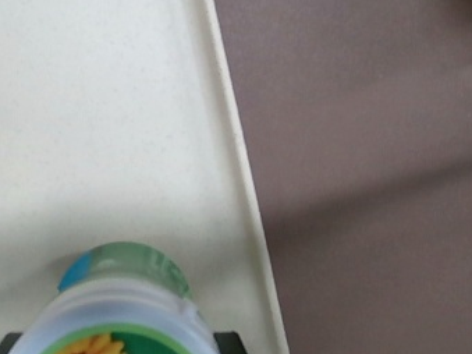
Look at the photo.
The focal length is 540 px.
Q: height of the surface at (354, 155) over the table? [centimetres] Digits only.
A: 0.0
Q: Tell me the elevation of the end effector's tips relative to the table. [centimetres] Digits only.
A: 5.9
